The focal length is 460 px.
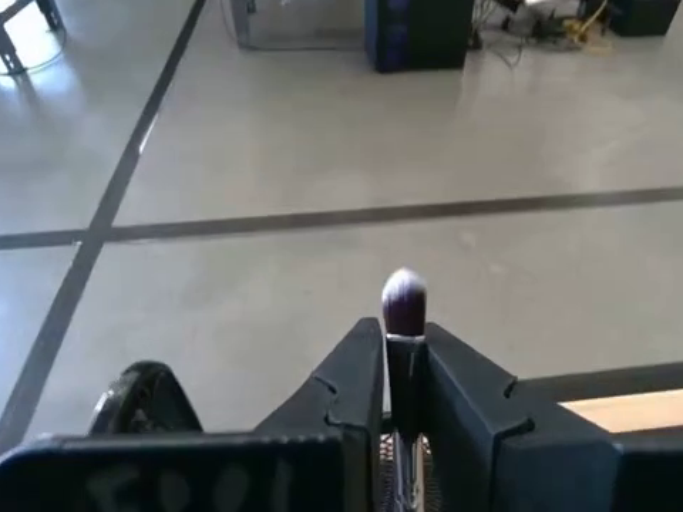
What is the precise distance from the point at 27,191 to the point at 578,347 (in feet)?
6.140

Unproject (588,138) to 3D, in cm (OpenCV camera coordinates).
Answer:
(98.3, -46.7, 178.4)

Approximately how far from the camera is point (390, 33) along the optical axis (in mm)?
2090

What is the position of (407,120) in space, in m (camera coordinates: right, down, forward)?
(0.278, -0.568, 1.920)

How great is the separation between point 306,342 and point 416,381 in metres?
1.124

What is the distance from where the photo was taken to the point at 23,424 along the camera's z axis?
3.528 feet

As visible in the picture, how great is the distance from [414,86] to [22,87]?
1865mm

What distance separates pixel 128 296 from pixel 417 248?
852 mm

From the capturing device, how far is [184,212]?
156.9 cm

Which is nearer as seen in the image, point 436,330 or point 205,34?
point 436,330

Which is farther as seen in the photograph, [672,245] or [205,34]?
[205,34]

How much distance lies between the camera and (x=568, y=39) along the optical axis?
2.430 meters

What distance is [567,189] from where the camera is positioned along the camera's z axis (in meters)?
1.574

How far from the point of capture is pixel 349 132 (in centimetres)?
186.6

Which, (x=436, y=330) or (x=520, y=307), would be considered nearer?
(x=436, y=330)

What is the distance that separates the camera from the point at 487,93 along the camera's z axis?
206.0cm

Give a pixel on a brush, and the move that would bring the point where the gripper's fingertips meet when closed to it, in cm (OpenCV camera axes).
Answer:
(404,307), offset (-0.2, -0.9, -1.5)

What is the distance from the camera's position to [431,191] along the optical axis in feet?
5.234
